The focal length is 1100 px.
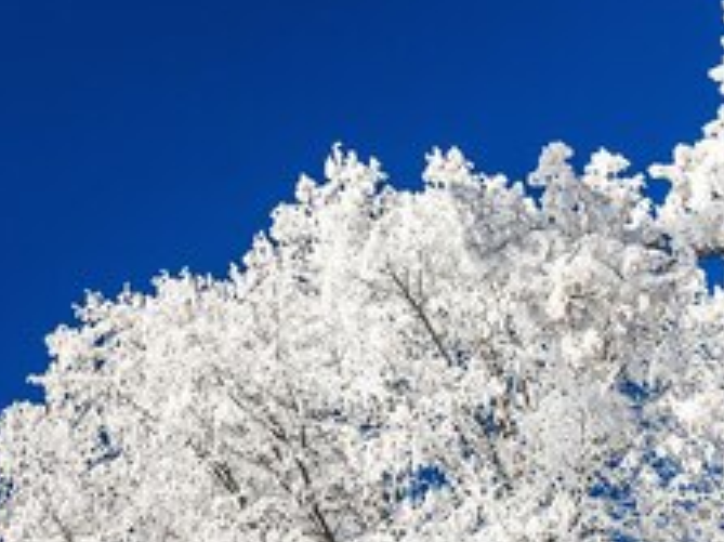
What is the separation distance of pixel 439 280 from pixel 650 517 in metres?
2.23

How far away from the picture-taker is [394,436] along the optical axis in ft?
28.2

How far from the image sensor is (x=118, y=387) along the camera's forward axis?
1142 cm

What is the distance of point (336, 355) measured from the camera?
955cm

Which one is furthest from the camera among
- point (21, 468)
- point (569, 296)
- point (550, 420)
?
point (21, 468)

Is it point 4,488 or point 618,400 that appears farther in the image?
point 4,488

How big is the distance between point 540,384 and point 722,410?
150 cm

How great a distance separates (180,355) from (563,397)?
5117 millimetres

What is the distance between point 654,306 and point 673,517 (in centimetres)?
354

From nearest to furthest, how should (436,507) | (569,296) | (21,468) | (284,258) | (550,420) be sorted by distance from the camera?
(569,296) < (550,420) < (436,507) < (21,468) < (284,258)

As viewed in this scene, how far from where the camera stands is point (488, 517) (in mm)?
7670

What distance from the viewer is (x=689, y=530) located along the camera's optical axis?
812 centimetres

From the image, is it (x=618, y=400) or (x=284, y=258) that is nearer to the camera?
(x=618, y=400)

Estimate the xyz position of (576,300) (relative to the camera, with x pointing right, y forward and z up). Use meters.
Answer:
(0.91, 5.18, -0.11)

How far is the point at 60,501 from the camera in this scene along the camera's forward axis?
30.6 ft

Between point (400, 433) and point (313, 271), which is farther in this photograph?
point (313, 271)

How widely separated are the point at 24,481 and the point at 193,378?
1.79 m

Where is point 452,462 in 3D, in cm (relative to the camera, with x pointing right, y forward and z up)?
(61, 861, -139)

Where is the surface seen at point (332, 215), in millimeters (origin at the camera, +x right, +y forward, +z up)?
(-315, 10607, 534)

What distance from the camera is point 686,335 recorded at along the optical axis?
17.9 feet

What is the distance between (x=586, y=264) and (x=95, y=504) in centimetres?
592

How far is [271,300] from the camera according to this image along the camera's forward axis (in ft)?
34.5

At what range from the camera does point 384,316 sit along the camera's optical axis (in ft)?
29.7
